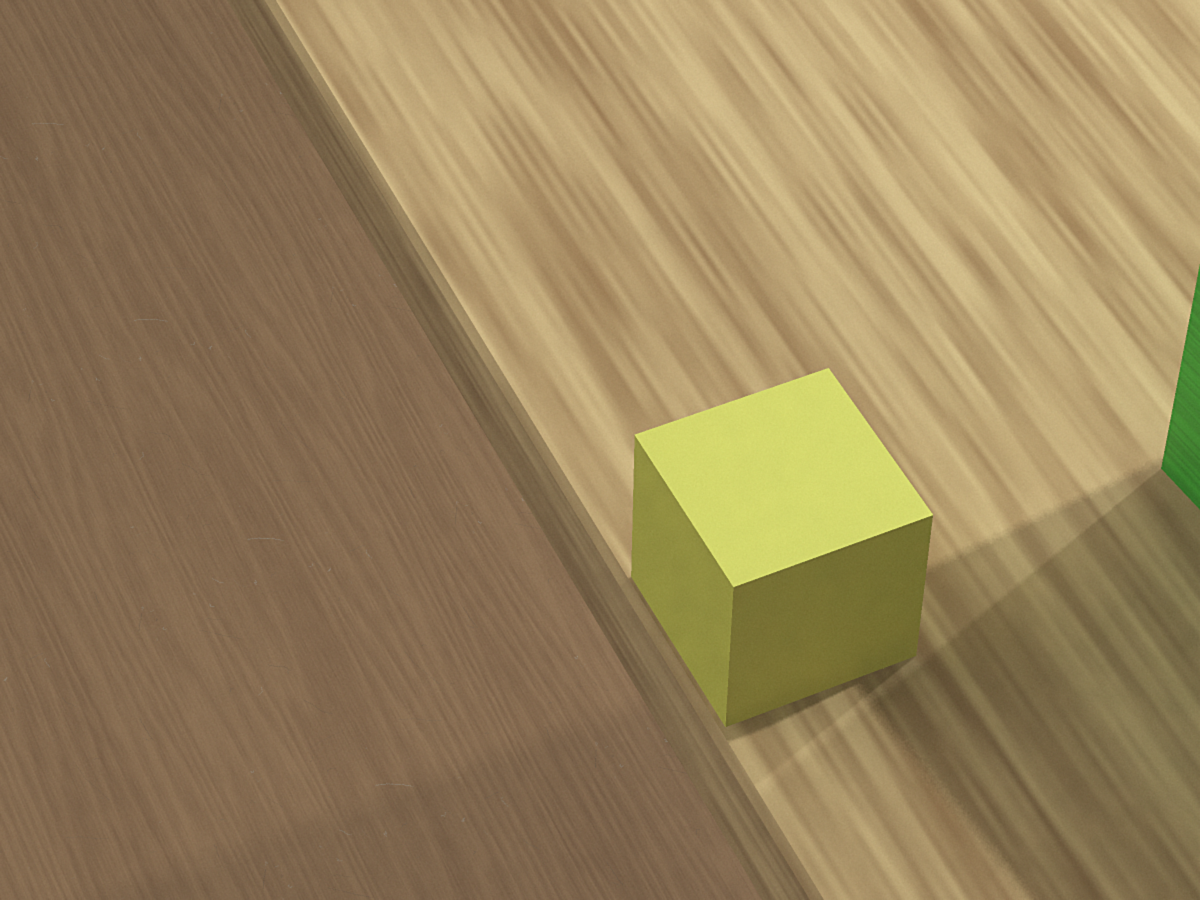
more distant of the cube near (778, 545) / the spot at pixel (1002, 205) - the spot at pixel (1002, 205)
farthest of the spot at pixel (21, 845) and the spot at pixel (834, 602) - the spot at pixel (21, 845)
farther item, the spot at pixel (677, 463) vs the spot at pixel (659, 749) - the spot at pixel (659, 749)
sensor-to-spot at pixel (768, 432) distance - 769 mm
